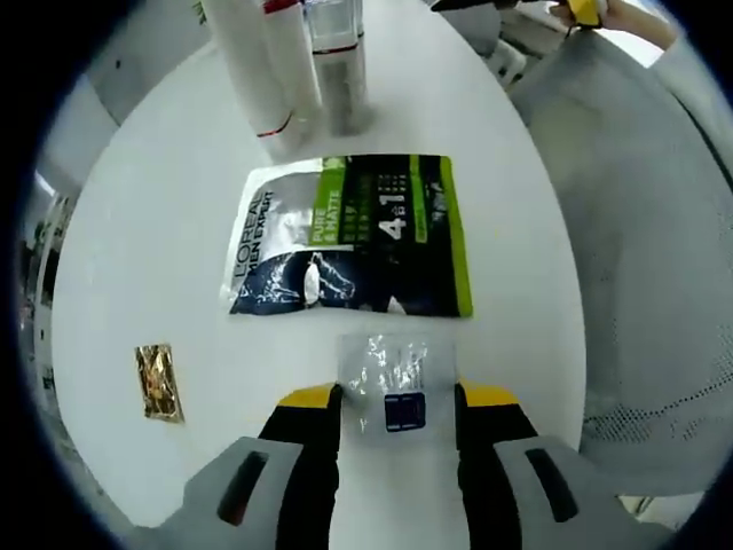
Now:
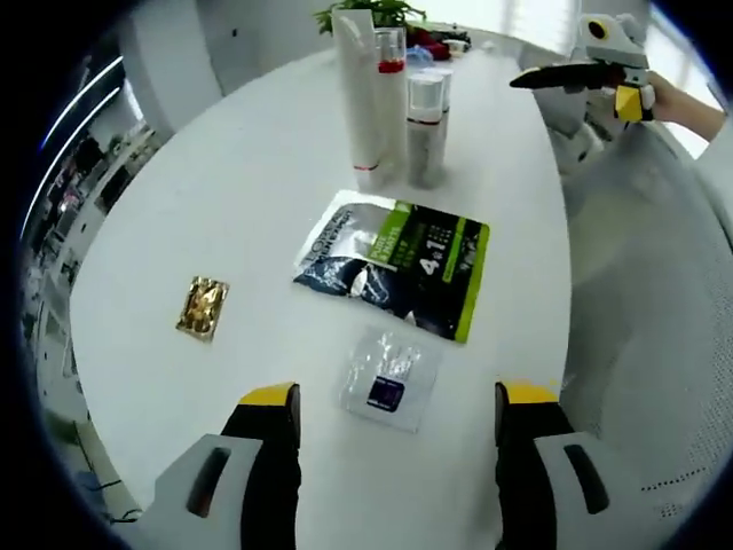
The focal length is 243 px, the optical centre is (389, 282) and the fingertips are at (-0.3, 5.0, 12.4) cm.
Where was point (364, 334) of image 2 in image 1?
[345, 347]
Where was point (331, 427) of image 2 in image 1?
[359, 471]
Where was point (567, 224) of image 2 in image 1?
[528, 132]
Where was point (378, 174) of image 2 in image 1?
[292, 135]
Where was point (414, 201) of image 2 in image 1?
[345, 152]
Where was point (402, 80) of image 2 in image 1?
[297, 17]
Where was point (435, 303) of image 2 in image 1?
[418, 274]
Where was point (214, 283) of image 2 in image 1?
[156, 349]
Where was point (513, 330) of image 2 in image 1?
[519, 278]
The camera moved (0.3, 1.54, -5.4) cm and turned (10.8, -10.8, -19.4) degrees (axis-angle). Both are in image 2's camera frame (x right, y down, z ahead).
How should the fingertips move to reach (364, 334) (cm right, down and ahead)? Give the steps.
Same point in image 1: (345, 347)
Lens distortion: small
Without the rotation = (345, 347) rotated by (-10.8, 10.8, 19.4) degrees = (362, 384)
Shift in y = 384 - 334 = 50 px
Pixels from centre = 384 - 282 = 102 px
Depth = (focal length * move down - pixels from centre * move ahead) / shift = (243 * 1.54 - 102 * (-5.4)) / 50 = (374.22 - (-550.8)) / 50 = 925.02 / 50 = 18.5 cm
Right of the camera = (x - centre x) * depth / focal length = (364 - 389) * 18.5 / 243 = -1.9 cm
Down from the camera = (y - centre y) * depth / focal length = (334 - 282) * 18.5 / 243 = 4.0 cm
Offset = (right, down, depth) - fingertips = (-1.9, 4.0, 18.5) - (-0.3, 5.0, 12.4) = (-1.6, -1.0, 6.1) cm
Between the fingers? no
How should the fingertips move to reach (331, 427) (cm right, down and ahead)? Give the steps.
Same point in image 1: (359, 471)
Lens distortion: too large to triangulate
Estimated depth ~ 14.7 cm
Right of the camera ~ -4.2 cm
Down from the camera ~ 10.4 cm
Offset = (right, down, depth) - fingertips = (-4.2, 10.4, 14.7) - (-0.3, 5.0, 12.4) = (-3.9, 5.4, 2.3) cm
Between the fingers? no
